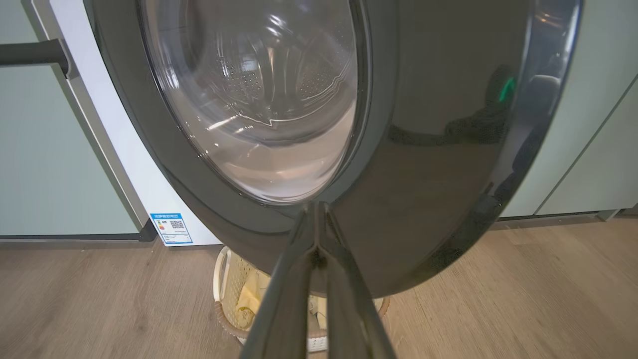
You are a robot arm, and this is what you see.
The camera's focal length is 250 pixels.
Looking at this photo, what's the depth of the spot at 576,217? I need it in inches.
About 32.2 inches

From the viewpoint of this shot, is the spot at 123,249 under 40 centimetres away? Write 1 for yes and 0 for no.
0

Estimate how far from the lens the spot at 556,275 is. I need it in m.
About 0.629 metres

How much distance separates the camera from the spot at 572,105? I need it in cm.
About 47.4 centimetres

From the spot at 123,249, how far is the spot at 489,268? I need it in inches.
About 38.5 inches

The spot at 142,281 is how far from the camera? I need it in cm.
About 56.2 centimetres

